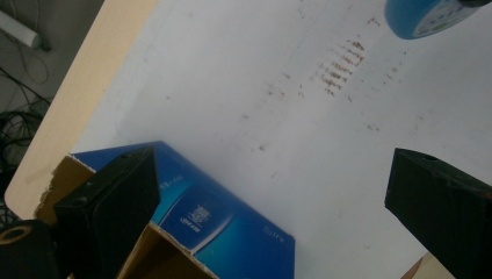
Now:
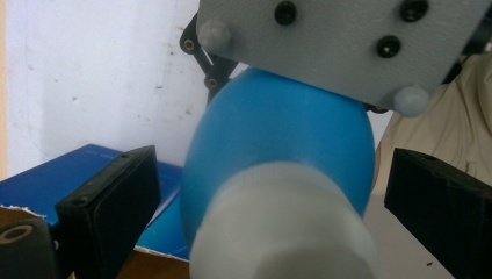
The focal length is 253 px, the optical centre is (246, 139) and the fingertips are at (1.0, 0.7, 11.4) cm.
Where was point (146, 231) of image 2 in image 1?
[204, 250]
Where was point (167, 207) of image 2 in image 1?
[223, 231]
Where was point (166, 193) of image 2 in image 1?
[222, 217]
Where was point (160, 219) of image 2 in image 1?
[217, 241]
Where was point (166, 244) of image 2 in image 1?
[224, 270]
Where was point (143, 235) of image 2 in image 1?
[202, 251]
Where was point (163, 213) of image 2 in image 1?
[220, 234]
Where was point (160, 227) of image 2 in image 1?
[217, 249]
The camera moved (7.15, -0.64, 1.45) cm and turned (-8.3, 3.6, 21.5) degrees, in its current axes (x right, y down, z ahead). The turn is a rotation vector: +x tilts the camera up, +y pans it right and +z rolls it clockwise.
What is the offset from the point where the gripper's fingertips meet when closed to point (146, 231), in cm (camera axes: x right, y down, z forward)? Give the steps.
Same point in image 1: (204, 250)
Lens distortion: small
Without the rotation = (204, 250) rotated by (8.3, -3.6, -21.5) degrees = (226, 220)
Shift in x = 226 - 146 = 80 px
Pixels from centre = 226 - 246 = -20 px
Depth = (focal length * move right - pixels from centre * move ahead) / shift = (253 * 7.15 - (-20) * 1.45) / 80 = (1808.95 - (-29)) / 80 = 1837.95 / 80 = 23.0 cm
Right of the camera = (x - centre x) * depth / focal length = (146 - 246) * 23.0 / 253 = -9.1 cm
Down from the camera = (y - centre y) * depth / focal length = (231 - 139) * 23.0 / 253 = 8.4 cm
From the fingertips = (right, down, depth) - fingertips = (-9.1, 8.4, 23.0) - (1.0, 0.7, 11.4) = (-10.1, 7.7, 11.6) cm
Between the fingers? no
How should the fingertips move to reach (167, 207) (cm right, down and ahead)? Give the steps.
Same point in image 1: (223, 231)
Lens distortion: small
Without the rotation = (223, 231) rotated by (8.3, -3.6, -21.5) degrees = (236, 197)
Shift in x = 236 - 167 = 69 px
Pixels from centre = 236 - 246 = -10 px
Depth = (focal length * move right - pixels from centre * move ahead) / shift = (253 * 7.15 - (-10) * 1.45) / 69 = (1808.95 - (-14.5)) / 69 = 1823.45 / 69 = 26.4 cm
Right of the camera = (x - centre x) * depth / focal length = (167 - 246) * 26.4 / 253 = -8.2 cm
Down from the camera = (y - centre y) * depth / focal length = (207 - 139) * 26.4 / 253 = 7.1 cm
From the fingertips = (right, down, depth) - fingertips = (-8.2, 7.1, 26.4) - (1.0, 0.7, 11.4) = (-9.2, 6.4, 15.0) cm
Between the fingers? no
